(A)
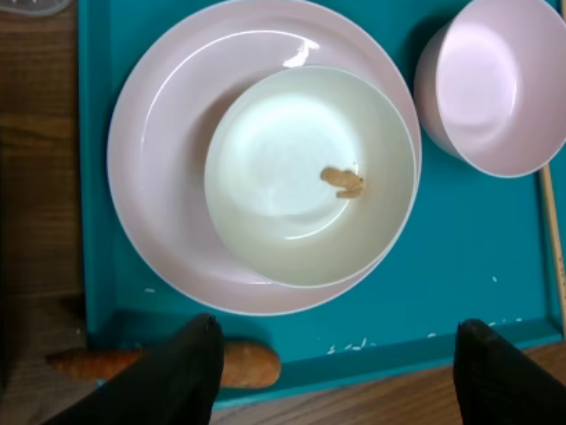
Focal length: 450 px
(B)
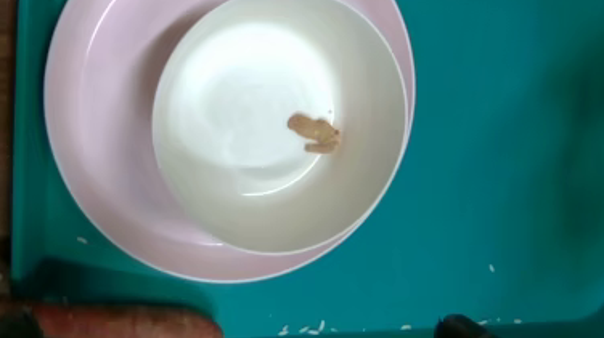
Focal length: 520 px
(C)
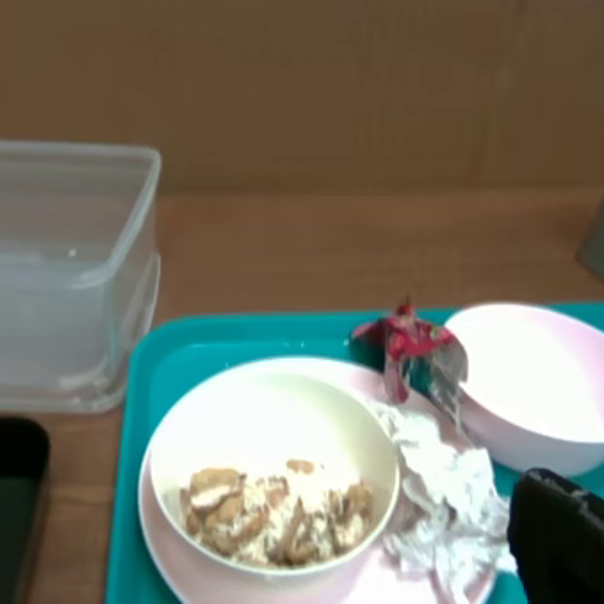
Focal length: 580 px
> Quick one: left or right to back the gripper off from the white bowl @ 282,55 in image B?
left
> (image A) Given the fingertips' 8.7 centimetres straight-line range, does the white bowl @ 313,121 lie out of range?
yes
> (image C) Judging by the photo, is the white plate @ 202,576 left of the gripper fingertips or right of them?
left
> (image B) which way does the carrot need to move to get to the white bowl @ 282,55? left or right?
right
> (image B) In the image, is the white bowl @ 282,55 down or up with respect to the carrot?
up
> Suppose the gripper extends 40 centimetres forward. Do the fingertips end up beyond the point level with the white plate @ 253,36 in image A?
yes
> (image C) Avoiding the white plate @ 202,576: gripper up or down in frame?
up
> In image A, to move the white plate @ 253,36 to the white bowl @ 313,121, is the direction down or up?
down
